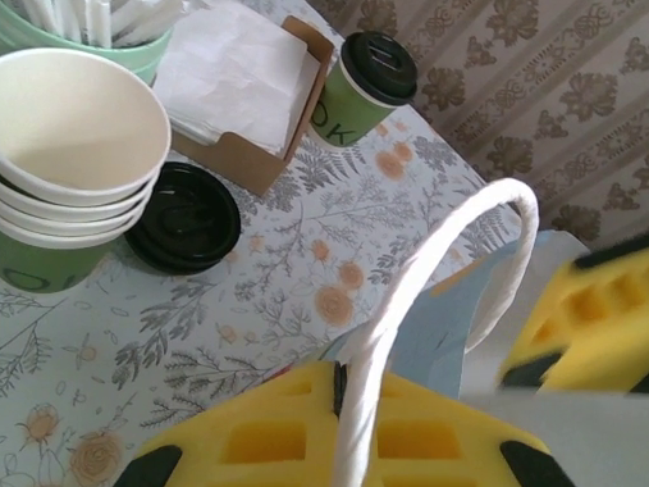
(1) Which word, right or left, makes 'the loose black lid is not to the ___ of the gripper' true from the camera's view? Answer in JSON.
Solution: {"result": "right"}
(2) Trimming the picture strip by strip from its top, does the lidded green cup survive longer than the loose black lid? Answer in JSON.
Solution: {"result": "no"}
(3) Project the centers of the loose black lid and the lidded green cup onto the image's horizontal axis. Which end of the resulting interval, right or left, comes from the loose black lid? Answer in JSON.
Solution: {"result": "left"}
